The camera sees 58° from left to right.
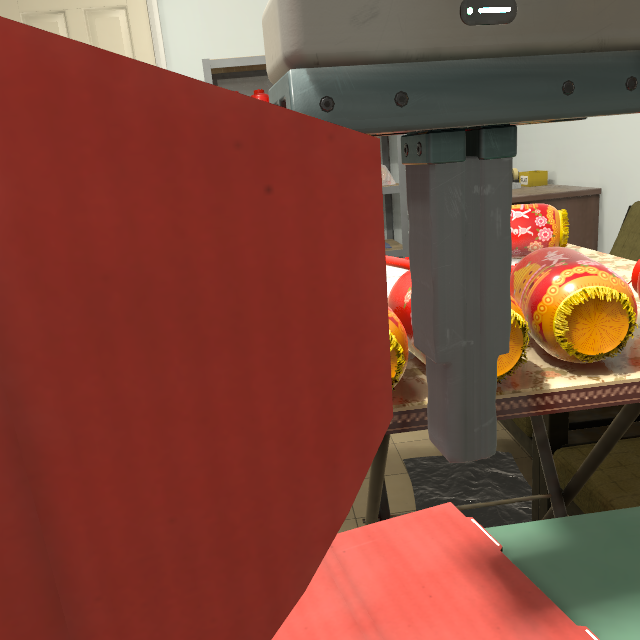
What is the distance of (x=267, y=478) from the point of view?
0.375 ft

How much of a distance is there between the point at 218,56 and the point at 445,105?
344.2 cm

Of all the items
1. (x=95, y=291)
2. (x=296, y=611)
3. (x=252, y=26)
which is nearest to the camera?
(x=95, y=291)

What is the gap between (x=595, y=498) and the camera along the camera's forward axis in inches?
42.79

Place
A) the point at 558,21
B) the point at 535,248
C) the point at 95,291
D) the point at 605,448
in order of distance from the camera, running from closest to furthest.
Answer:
the point at 95,291
the point at 558,21
the point at 605,448
the point at 535,248

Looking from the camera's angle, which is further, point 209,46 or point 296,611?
point 209,46

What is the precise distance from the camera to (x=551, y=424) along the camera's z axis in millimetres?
1262

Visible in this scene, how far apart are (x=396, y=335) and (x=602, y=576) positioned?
0.972 ft

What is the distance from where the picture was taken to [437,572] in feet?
0.92

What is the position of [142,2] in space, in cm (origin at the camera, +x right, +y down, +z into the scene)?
(-96.9, -173.3, 315.6)

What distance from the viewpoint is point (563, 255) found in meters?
0.66

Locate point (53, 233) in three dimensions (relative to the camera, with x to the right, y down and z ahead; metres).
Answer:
(-0.042, -0.013, 0.090)

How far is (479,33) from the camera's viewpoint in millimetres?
181

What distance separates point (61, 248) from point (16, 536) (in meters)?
0.05

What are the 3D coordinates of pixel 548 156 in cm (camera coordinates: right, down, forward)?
(98.3, -70.4, 248.8)

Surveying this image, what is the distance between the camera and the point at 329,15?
0.17m

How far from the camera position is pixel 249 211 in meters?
0.10

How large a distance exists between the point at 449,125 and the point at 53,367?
0.474ft

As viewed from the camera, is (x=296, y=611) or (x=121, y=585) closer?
(x=121, y=585)

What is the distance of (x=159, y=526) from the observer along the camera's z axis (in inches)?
4.29

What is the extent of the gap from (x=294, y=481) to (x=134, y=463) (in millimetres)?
32

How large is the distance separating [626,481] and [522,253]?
48.1cm

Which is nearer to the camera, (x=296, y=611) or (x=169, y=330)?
(x=169, y=330)
